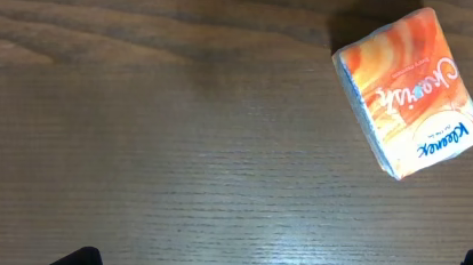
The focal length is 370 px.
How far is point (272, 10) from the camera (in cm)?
20.3
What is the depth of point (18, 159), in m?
0.211
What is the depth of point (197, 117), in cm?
21.0
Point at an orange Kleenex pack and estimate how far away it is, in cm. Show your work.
Position in the image: (421, 121)
Opposite edges: (379, 28), (438, 161)
Apparent span = sqrt((438 - 379)^2 + (161 - 28)^2) = 145 px
True span ≈ 7.2 cm
Distance = focal length * true span / apparent span = 370 * 7.2 / 145 = 18.4 cm
